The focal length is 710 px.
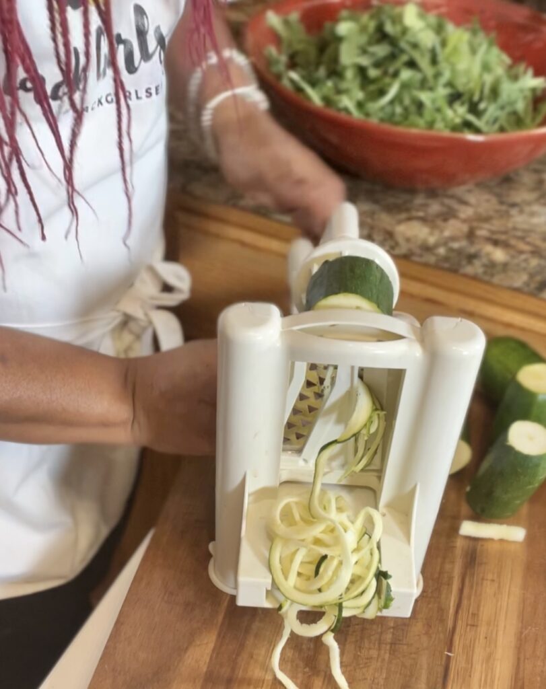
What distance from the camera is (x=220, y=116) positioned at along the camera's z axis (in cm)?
80

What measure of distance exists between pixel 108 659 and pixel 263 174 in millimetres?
516

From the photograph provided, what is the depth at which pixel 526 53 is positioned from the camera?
98 cm

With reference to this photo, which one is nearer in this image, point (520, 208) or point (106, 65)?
point (106, 65)

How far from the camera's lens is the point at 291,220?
83cm

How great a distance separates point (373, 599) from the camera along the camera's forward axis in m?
0.52

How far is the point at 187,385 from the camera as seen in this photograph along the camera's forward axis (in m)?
0.59

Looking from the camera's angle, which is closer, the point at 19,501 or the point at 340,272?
the point at 340,272

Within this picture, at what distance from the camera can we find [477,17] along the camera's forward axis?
1003 mm

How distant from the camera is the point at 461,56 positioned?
0.91m

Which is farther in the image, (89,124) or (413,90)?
(413,90)

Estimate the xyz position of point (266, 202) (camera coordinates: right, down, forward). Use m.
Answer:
(-0.01, -0.17, 0.83)

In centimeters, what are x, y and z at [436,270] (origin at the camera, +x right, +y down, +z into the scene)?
(19, -9, 81)

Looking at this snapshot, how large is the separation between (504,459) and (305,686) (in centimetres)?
26

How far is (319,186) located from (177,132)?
0.31 metres

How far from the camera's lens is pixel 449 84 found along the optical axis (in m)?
0.91

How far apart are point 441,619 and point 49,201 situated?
1.64 feet

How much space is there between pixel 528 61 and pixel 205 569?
810mm

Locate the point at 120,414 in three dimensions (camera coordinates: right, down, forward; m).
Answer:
(-0.13, 0.06, 0.60)

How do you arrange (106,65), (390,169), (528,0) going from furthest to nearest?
1. (528,0)
2. (390,169)
3. (106,65)

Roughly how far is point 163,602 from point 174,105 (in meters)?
0.61

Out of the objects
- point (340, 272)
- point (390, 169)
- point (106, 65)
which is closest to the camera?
point (340, 272)

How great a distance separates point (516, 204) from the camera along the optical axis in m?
0.89
